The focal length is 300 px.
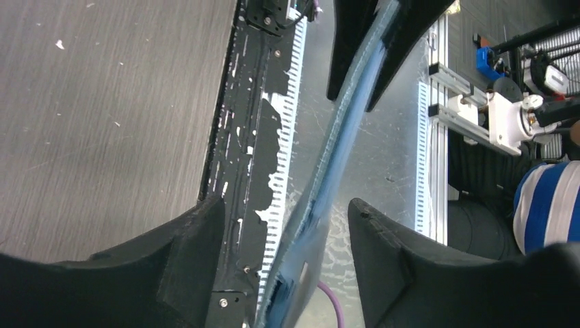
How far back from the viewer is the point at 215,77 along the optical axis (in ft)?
1.437

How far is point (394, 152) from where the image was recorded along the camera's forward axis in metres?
0.637

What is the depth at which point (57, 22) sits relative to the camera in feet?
1.119

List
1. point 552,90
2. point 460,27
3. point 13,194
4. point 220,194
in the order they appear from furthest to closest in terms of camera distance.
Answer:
point 552,90
point 460,27
point 220,194
point 13,194

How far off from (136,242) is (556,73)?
418.0cm

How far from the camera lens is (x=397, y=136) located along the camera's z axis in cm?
65.0

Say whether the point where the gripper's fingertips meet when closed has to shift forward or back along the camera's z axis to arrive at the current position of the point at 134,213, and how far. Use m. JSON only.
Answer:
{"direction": "forward", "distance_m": 0.211}

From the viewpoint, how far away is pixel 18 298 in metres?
0.041

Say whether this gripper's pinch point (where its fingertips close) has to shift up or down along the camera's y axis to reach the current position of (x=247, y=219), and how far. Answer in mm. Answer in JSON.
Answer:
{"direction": "down", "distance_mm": 61}

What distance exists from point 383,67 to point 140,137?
1.165 feet

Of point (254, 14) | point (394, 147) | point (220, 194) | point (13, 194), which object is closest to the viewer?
point (13, 194)

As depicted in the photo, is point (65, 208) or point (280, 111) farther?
point (280, 111)

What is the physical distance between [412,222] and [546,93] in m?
3.546

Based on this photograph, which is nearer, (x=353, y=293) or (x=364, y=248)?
(x=364, y=248)

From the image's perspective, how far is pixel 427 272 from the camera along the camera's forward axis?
0.062m

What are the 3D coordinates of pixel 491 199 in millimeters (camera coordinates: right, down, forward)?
(639, 108, 928)

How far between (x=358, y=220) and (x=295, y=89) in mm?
420

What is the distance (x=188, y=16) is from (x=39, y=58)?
7.57 inches

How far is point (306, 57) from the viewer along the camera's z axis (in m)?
0.536

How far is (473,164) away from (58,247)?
1.067 metres

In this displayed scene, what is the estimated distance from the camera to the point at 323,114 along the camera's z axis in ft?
1.774

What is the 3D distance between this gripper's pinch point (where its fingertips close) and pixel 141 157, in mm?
291

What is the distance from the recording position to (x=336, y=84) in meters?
0.112

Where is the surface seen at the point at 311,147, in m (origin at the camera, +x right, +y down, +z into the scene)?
(0.038, -0.032, 0.517)

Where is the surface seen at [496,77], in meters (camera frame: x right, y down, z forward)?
(2.005, -0.858, 2.840)

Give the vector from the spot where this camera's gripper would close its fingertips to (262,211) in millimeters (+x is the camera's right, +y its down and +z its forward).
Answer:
(-39, 52, 301)

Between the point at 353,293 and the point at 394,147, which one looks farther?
the point at 394,147
